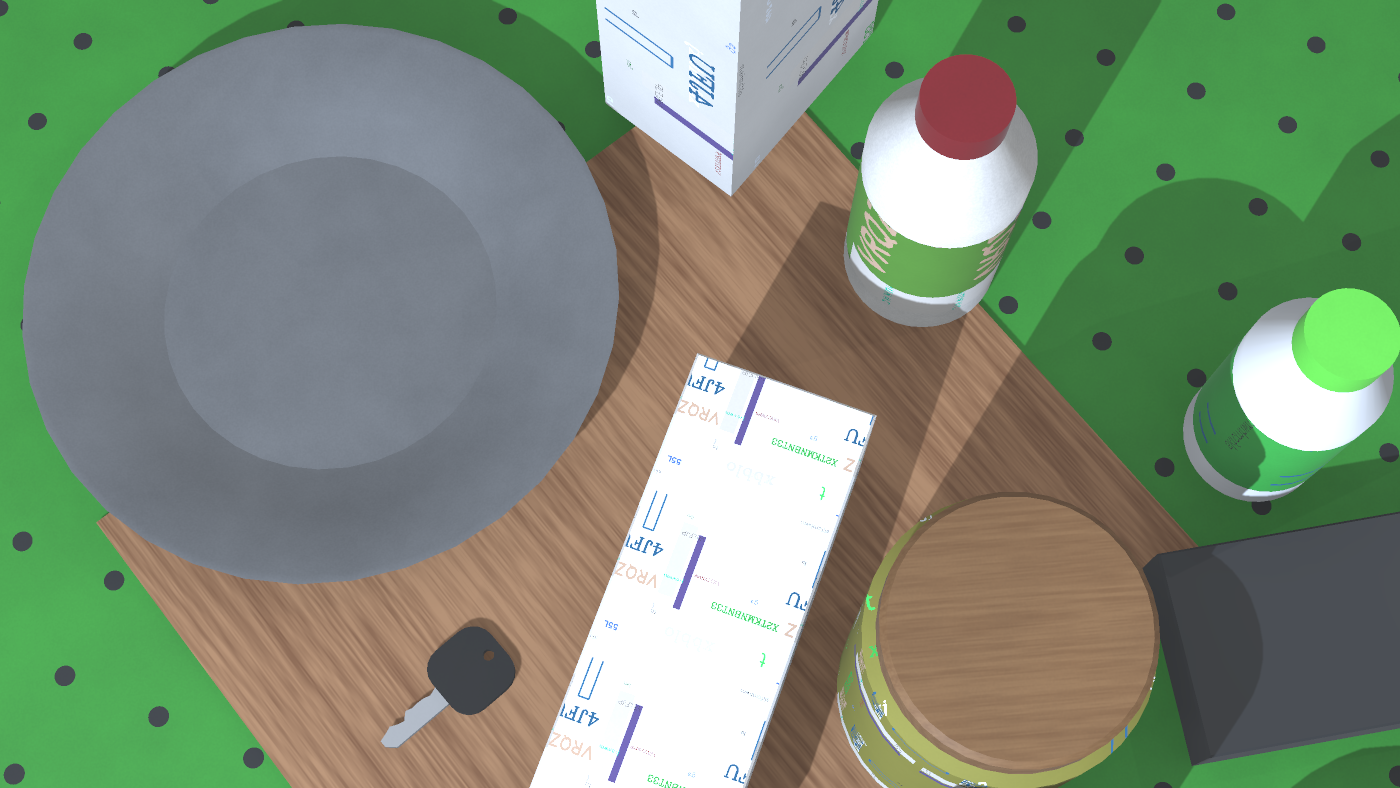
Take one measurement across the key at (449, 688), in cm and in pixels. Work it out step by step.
True size ~ 5.2 cm
Edges: (383, 744), (500, 645)
Apparent size = sqrt((500 - 383)**2 + (744 - 645)**2) = 153 px
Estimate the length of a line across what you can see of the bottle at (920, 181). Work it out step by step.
True size ~ 5.4 cm
Edges: (861, 158), (1016, 220)
Apparent size = sqrt((1016 - 861)**2 + (220 - 158)**2) = 167 px
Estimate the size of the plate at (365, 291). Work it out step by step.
True size ~ 21.2 cm
Edges: (28, 373), (611, 233)
Apparent size = sqrt((611 - 28)**2 + (373 - 233)**2) = 600 px
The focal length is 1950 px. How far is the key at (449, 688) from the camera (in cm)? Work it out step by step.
Depth = focal length * true size / apparent size = 1950 * 5.2 / 153 = 66.3 cm
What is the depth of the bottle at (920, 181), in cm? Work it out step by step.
Depth = focal length * true size / apparent size = 1950 * 5.4 / 167 = 63.1 cm
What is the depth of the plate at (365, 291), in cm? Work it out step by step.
Depth = focal length * true size / apparent size = 1950 * 21.2 / 600 = 68.9 cm
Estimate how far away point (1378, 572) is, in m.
0.669
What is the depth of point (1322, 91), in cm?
75.3
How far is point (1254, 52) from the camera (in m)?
0.757
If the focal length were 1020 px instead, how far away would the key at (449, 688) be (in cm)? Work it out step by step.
Depth = focal length * true size / apparent size = 1020 * 5.2 / 153 = 34.7 cm
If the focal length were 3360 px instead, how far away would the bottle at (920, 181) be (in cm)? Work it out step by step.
Depth = focal length * true size / apparent size = 3360 * 5.4 / 167 = 108.6 cm
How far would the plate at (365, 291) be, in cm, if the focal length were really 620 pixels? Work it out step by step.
Depth = focal length * true size / apparent size = 620 * 21.2 / 600 = 21.9 cm
